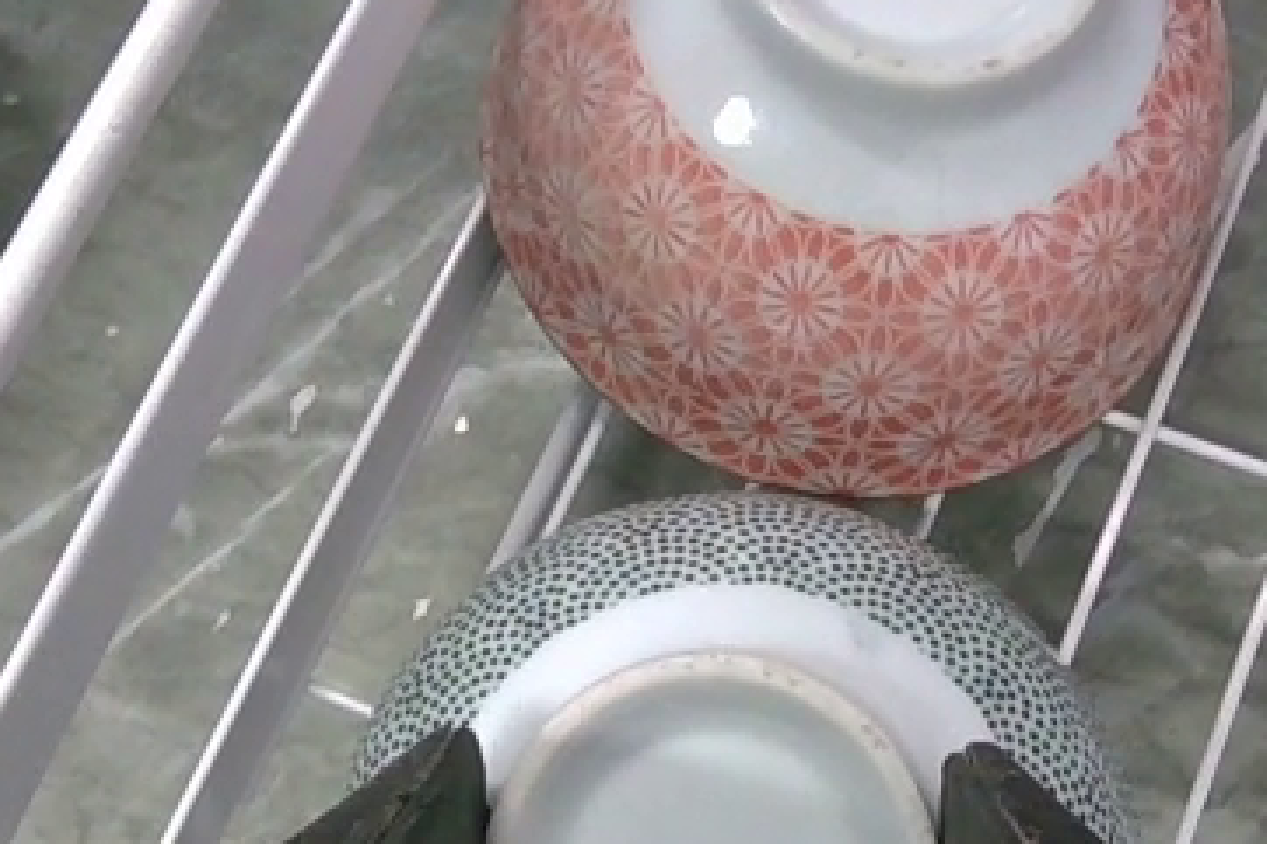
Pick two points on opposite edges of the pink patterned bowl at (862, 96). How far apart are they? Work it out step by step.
Physical size ≈ 10.5 cm
Opposite edges: (484, 134), (1226, 134)
Apparent size = 1226 - 484 = 742 px
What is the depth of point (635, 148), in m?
0.174
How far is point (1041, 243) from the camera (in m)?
0.174
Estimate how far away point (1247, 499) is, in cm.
25.6
